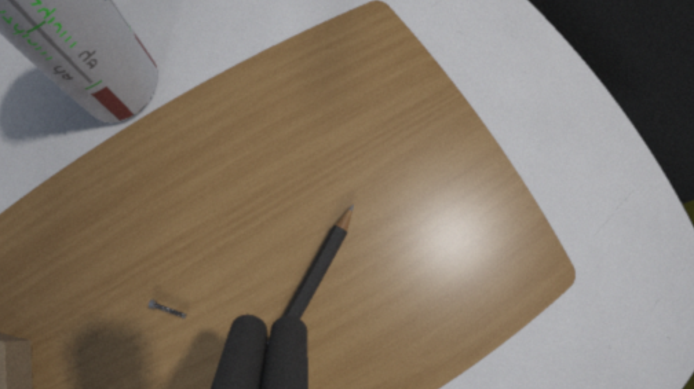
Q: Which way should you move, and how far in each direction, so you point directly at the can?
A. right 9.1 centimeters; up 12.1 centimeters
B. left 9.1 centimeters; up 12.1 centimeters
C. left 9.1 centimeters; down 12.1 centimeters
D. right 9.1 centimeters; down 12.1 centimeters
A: B.
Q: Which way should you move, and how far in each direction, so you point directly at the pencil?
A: Right 1.9 centimeters; up 0.1 centimeters
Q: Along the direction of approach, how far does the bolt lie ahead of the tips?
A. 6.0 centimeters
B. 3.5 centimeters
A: A.
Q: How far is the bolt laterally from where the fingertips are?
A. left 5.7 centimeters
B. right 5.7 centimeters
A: A.
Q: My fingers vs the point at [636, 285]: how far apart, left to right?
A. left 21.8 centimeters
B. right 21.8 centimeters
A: B.
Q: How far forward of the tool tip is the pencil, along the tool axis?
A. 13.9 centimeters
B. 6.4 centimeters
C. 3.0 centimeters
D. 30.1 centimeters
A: B.
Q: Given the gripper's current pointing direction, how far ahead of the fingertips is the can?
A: 3.0 centimeters
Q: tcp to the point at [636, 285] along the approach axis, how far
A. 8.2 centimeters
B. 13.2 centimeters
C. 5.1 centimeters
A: C.
